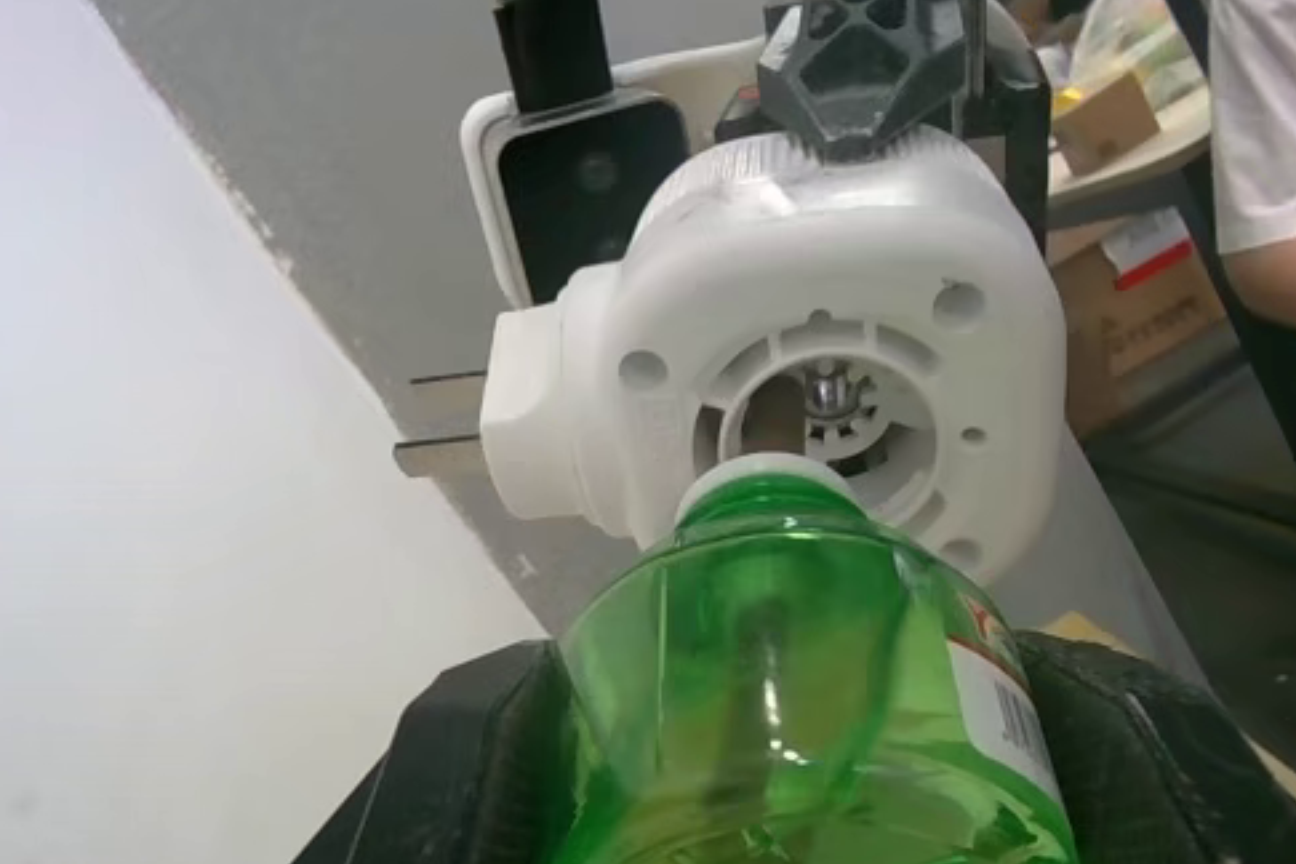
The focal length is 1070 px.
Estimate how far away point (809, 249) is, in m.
0.109
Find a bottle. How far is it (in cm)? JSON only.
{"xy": [817, 854], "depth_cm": 7.7}
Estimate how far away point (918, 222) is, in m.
0.108
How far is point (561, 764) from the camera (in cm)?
8.4
